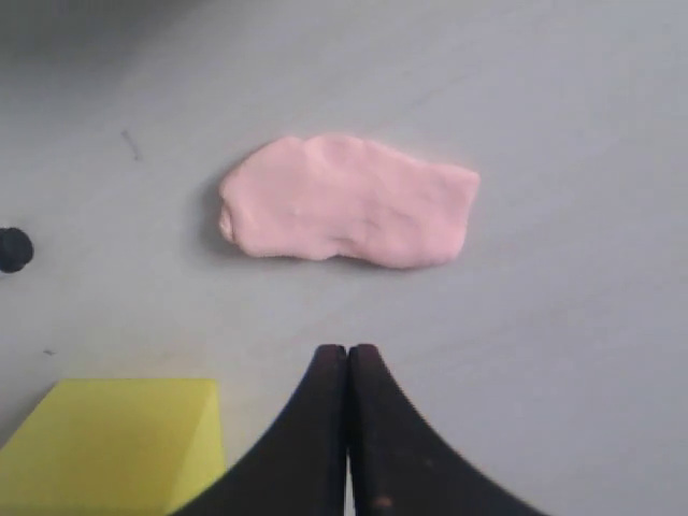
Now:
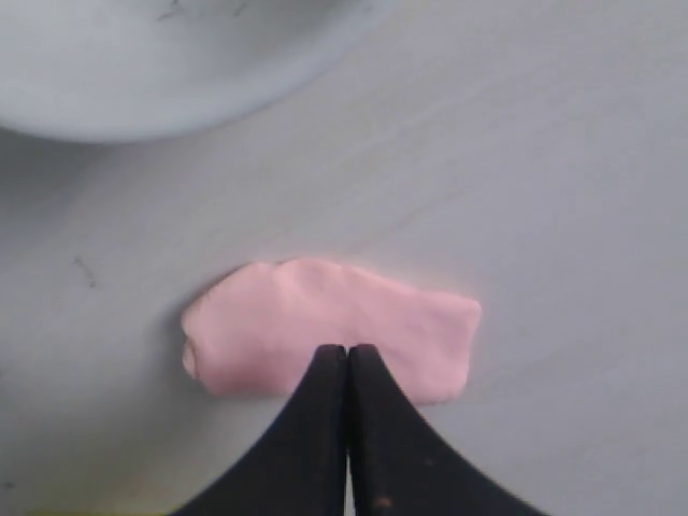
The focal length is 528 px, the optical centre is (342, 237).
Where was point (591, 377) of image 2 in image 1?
[566, 246]
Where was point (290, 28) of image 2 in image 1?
out of view
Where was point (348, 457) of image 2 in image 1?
on the gripper
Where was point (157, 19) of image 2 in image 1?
out of view
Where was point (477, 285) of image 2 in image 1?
[475, 163]
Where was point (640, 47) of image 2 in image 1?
out of view
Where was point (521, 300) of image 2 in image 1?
[511, 177]
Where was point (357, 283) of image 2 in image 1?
[375, 155]
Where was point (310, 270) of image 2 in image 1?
[334, 145]
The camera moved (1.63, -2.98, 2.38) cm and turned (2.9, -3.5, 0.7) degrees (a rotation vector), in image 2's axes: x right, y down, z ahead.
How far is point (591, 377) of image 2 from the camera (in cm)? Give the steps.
Match in image 1: (566, 246)
Lens distortion: small
With the camera's turn undone = (566, 246) rotated by (-2.9, 3.5, -0.7) degrees = (606, 270)
Parallax in y = 270 − 377 = -107 px
Pixels from centre = 270 − 237 = 33 px
Depth = (focal length × move down − pixels from centre × move ahead) / parallax = (528 × (-2.98) − 33 × 2.38) / (-107) = (-1573.44 − 78.54) / (-107) = -1651.98 / (-107) = 15.4 cm
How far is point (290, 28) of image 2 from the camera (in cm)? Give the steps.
Match in image 1: out of view, so can't triangulate
Estimated depth ≈ 9.5 cm
